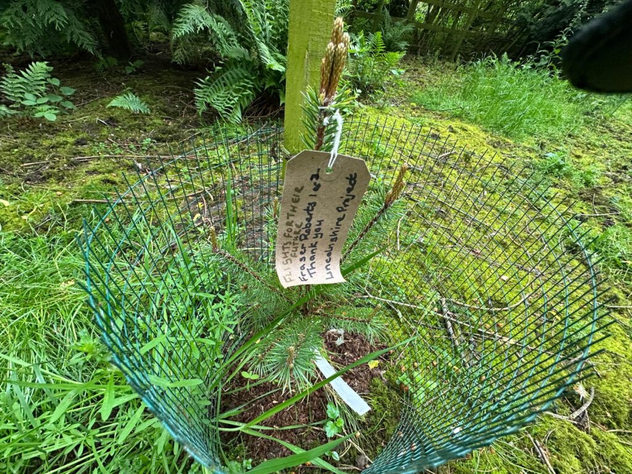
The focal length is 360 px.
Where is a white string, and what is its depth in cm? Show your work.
Location: (336, 136)
Endpoints: (333, 166), (336, 109)
Size in pixels = √((336 - 333)² + (166 - 109)²) = 57 px
Real size ≈ 4.4 cm
Depth = focal length · real size / size in pixels = 360 · 4.4 / 57 = 27.8 cm
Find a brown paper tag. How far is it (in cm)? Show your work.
Location: (317, 216)
Endpoints: (298, 284), (337, 155)
Size in pixels = √((337 - 298)² + (284 - 155)²) = 135 px
Real size ≈ 11.7 cm
Depth = focal length · real size / size in pixels = 360 · 11.7 / 135 = 31.2 cm
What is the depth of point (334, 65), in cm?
25.3
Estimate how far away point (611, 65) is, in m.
0.204
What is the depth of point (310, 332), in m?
0.400
